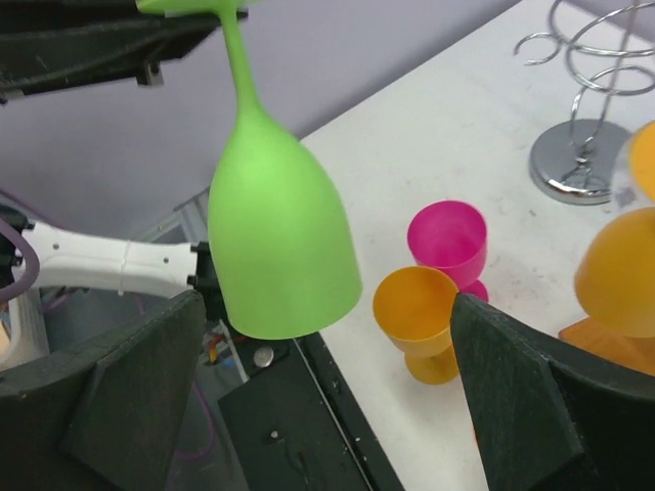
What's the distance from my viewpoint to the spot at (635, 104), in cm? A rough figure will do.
Approximately 66cm.
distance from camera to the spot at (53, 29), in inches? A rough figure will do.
Approximately 8in.
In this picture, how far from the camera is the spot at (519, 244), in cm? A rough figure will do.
Approximately 60cm.
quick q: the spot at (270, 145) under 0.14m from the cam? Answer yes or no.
No.
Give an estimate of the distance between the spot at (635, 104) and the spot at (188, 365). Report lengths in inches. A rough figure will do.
Approximately 30in.
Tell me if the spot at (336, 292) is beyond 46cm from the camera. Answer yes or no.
No.
